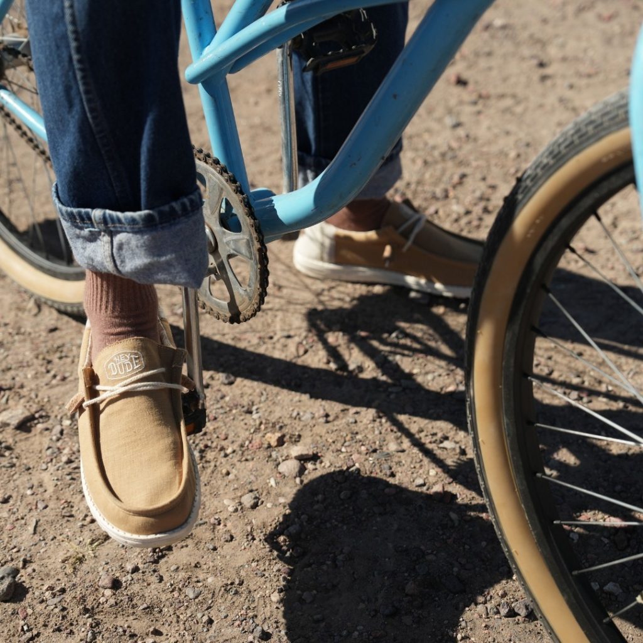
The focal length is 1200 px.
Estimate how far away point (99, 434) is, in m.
1.148
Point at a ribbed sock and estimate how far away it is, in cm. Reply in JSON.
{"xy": [118, 310], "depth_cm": 115.9}
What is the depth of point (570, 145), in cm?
93.3
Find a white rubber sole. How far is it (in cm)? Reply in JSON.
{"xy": [375, 276], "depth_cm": 157.1}
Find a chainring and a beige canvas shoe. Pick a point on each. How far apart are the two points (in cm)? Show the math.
Chainring: pixel (230, 245), depth: about 119.7 cm
Beige canvas shoe: pixel (135, 441), depth: about 112.7 cm
Offset in the image plane: about 20.5 cm
Depth offset = 119.7 - 112.7 = 7.0 cm
Distance = sqrt(offset in the image plane^2 + depth offset^2) = sqrt(20.5^2 + 7.0^2) = 21.7 cm
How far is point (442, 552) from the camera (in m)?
1.187
